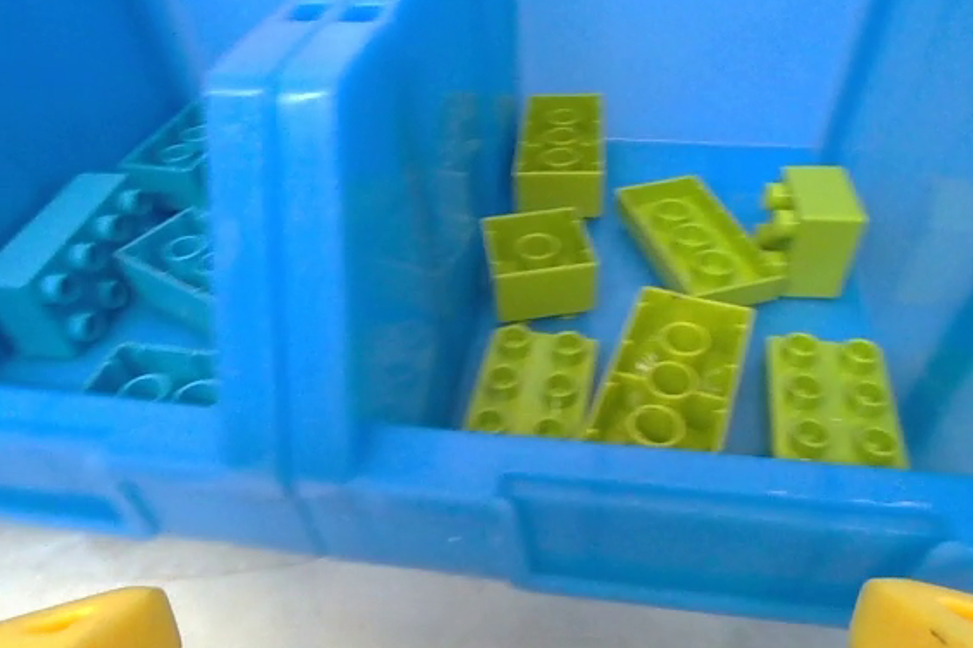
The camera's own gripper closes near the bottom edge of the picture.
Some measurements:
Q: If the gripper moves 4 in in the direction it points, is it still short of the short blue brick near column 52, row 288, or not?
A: yes
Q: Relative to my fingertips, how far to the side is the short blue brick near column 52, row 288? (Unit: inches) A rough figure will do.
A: 5 left
